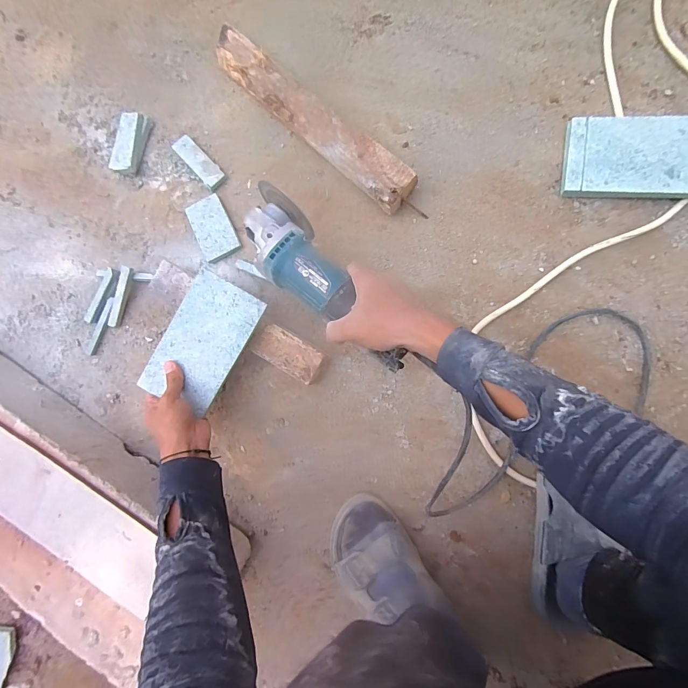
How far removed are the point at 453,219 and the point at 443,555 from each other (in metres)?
0.477

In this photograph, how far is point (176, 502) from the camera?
376 mm

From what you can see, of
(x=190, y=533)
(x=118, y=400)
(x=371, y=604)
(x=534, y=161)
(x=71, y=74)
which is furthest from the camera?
(x=71, y=74)

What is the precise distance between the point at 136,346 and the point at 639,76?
84.7 cm

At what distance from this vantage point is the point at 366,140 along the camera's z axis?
500mm

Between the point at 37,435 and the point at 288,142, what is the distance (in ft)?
1.838

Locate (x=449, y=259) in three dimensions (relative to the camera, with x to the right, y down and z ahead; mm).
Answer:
(153, -123, 517)

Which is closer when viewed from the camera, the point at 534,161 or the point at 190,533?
the point at 190,533

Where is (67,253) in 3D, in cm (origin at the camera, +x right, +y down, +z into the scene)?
(-47.2, -15.4, 61.0)

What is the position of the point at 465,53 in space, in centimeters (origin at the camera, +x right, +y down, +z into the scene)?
(18.3, -44.0, 54.0)

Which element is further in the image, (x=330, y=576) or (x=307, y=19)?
(x=307, y=19)

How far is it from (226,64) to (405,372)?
57.2 centimetres

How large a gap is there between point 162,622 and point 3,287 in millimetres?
641

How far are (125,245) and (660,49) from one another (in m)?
0.848

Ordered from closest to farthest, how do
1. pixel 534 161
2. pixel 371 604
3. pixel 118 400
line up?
1. pixel 371 604
2. pixel 534 161
3. pixel 118 400

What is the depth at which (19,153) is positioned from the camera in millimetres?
640

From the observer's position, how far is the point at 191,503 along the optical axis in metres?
0.381

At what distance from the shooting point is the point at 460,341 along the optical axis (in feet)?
0.976

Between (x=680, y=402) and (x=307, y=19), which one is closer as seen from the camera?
(x=680, y=402)

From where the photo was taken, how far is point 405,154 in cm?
53.7

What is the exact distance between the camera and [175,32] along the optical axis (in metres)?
0.621

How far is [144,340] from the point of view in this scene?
578 millimetres

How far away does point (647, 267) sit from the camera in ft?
1.589
